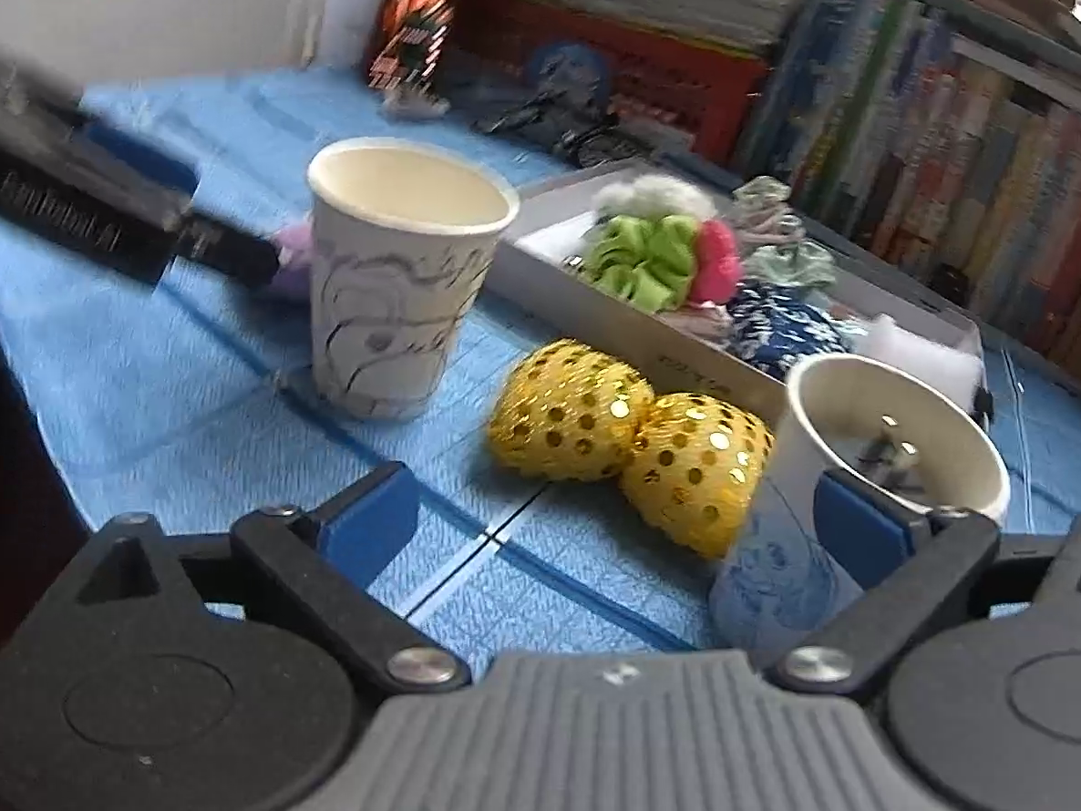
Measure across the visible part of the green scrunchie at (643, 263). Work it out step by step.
Physical size ~ 5.9 cm
Edge pixels: (585, 257), (695, 266)
Size in pixels = sqrt((695 - 585)**2 + (266 - 257)**2) = 110 px
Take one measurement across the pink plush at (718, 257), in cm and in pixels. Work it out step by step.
Physical size ~ 4.4 cm
Edge pixels: (712, 302), (724, 223)
Size in pixels = sqrt((724 - 712)**2 + (302 - 223)**2) = 80 px
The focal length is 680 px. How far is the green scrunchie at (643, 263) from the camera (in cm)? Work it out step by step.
Distance from the camera = focal length * physical size / size in pixels = 680 * 5.9 / 110 = 36.5 cm
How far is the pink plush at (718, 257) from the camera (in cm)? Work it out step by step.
Distance from the camera = focal length * physical size / size in pixels = 680 * 4.4 / 80 = 37.4 cm
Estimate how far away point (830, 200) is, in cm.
64.0
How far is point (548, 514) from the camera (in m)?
0.24
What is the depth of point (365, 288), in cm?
21.7
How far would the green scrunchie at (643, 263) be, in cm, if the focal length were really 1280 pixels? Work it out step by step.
Distance from the camera = focal length * physical size / size in pixels = 1280 * 5.9 / 110 = 68.7 cm
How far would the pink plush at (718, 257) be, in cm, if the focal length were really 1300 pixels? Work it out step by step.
Distance from the camera = focal length * physical size / size in pixels = 1300 * 4.4 / 80 = 71.5 cm
